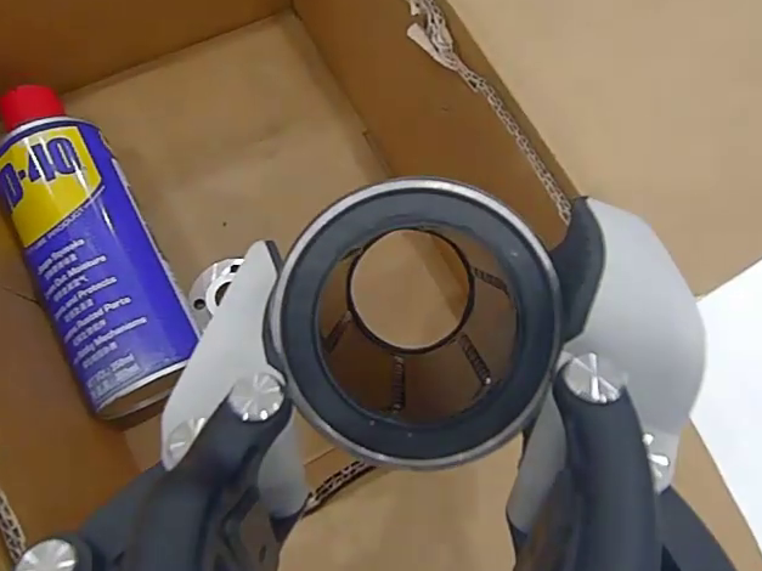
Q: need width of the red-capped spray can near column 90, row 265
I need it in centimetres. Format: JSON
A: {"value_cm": 6.1}
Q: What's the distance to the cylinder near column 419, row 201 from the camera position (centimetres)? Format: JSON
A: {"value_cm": 10.2}
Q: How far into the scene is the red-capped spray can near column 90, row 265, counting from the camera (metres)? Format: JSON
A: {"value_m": 0.291}
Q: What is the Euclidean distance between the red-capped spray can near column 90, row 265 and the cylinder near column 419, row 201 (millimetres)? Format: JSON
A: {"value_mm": 246}
